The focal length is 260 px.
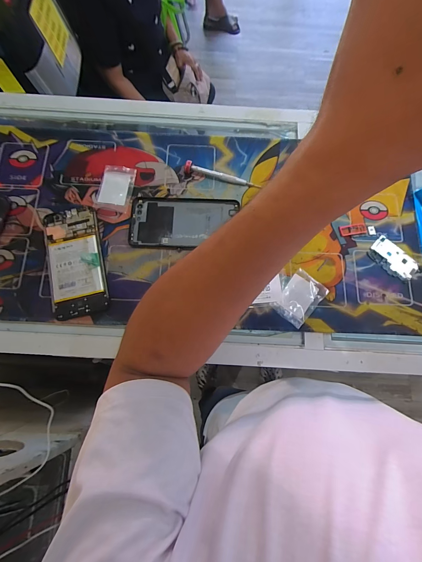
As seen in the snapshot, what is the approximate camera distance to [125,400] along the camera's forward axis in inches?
8.31

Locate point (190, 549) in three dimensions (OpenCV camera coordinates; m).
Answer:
(-0.012, 0.155, 0.153)

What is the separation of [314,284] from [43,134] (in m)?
0.45

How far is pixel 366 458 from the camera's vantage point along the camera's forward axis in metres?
0.20

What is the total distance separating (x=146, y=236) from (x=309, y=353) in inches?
10.64

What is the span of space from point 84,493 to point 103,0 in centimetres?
114.7

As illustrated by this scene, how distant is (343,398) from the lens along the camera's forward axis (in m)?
0.34

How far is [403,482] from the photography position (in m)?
0.18

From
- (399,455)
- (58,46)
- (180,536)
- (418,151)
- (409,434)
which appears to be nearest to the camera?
(418,151)

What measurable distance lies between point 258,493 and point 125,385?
12.6 cm

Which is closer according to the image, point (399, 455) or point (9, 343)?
point (399, 455)

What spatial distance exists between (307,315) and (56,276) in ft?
1.09

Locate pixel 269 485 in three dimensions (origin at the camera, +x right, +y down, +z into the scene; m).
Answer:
(0.040, 0.141, 0.182)

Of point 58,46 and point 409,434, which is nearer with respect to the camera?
point 409,434

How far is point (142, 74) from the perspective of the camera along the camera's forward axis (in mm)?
963

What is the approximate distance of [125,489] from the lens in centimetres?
16.8

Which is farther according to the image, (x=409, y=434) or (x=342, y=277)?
(x=342, y=277)

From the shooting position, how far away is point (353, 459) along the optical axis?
7.97 inches

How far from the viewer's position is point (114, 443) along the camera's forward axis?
19.0cm

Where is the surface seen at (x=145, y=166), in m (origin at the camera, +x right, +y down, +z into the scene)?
(-0.098, -0.173, 0.398)

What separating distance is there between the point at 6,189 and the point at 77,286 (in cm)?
18.5

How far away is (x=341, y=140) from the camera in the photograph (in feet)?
0.38

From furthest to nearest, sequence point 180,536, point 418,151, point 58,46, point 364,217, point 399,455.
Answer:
point 58,46 > point 364,217 > point 399,455 > point 180,536 > point 418,151
